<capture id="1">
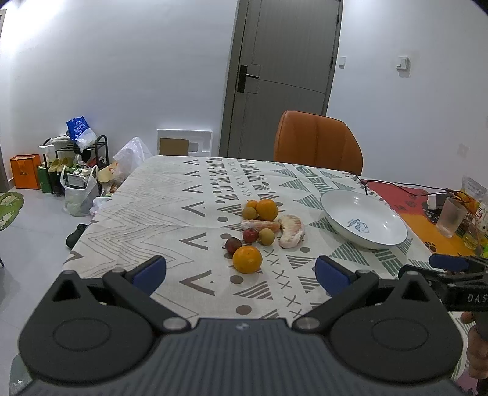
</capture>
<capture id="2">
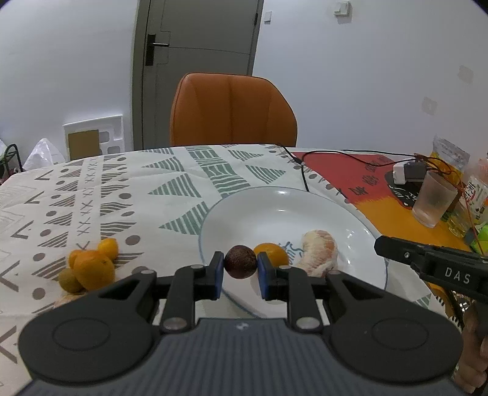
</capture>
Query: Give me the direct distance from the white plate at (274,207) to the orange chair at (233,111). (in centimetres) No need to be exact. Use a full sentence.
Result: From the white plate at (274,207) to the orange chair at (233,111) it is 57 centimetres.
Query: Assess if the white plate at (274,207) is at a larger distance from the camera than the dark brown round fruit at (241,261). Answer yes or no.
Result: Yes
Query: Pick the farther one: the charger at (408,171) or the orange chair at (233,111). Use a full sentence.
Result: Of the pair the charger at (408,171) and the orange chair at (233,111), the one farther out is the orange chair.
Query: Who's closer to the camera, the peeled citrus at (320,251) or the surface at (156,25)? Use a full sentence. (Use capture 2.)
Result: Depth-wise, of the peeled citrus at (320,251) and the surface at (156,25), the nearer is the peeled citrus at (320,251).
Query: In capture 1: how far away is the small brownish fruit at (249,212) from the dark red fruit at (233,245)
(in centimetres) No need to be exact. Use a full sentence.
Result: The segment joining the dark red fruit at (233,245) and the small brownish fruit at (249,212) has a length of 10 centimetres.
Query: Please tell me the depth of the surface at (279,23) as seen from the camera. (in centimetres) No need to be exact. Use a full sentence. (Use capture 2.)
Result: The distance from the camera to the surface at (279,23) is 114 centimetres.
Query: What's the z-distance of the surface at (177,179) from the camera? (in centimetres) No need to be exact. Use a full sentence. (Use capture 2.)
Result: The range from the camera to the surface at (177,179) is 36 centimetres.
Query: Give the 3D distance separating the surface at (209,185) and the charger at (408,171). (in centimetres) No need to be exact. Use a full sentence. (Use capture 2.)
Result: The distance separating the surface at (209,185) and the charger at (408,171) is roughly 52 centimetres.
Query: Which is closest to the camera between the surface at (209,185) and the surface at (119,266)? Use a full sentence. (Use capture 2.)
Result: Looking at the surface at (209,185) and the surface at (119,266), the camera sits closer to the surface at (119,266).
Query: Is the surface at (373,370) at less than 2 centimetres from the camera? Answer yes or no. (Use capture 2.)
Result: No
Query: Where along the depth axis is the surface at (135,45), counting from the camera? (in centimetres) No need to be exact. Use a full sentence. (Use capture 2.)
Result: The camera sees the surface at (135,45) at a depth of 111 centimetres.
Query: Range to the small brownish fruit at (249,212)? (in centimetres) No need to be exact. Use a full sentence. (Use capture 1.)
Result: The small brownish fruit at (249,212) has a depth from the camera of 41 centimetres.
